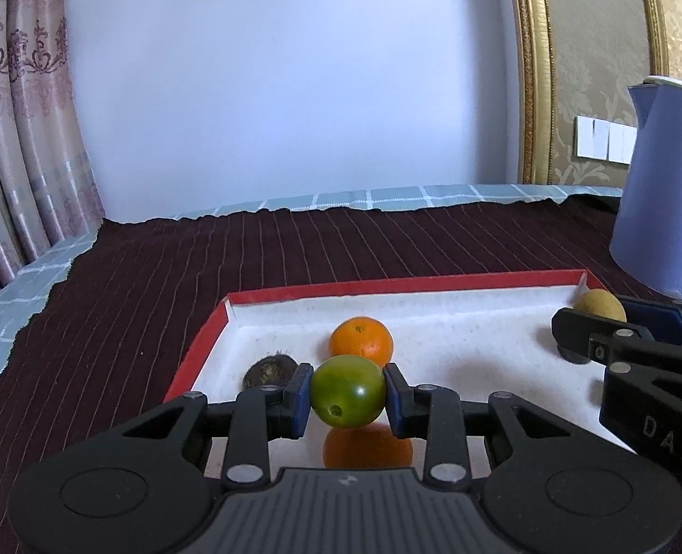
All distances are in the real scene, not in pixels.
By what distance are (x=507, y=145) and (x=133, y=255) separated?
0.771 metres

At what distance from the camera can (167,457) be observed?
0.060 metres

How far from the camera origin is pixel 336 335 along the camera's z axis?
0.222m

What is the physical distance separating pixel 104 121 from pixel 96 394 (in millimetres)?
941

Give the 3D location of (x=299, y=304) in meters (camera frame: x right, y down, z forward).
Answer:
(-0.032, 0.021, 0.269)

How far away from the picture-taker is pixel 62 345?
0.283m

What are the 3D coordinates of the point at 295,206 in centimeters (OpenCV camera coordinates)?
(-7.2, -11.2, 54.1)

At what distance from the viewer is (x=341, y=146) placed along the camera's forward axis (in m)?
0.773

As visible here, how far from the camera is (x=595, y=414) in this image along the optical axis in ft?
0.542

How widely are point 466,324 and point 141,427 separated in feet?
0.775

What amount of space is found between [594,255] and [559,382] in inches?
8.90

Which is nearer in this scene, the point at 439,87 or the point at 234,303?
the point at 234,303

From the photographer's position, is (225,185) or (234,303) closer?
(234,303)

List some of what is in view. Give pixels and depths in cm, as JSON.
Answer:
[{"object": "orange", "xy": [360, 337], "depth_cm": 21.5}, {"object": "dark brown fruit", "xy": [270, 372], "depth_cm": 20.8}, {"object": "green round fruit", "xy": [347, 389], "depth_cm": 12.2}]

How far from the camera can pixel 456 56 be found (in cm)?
61.5

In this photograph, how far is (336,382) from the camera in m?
0.125

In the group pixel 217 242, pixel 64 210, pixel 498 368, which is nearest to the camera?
pixel 498 368

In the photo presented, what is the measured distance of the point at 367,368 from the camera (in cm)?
12.9
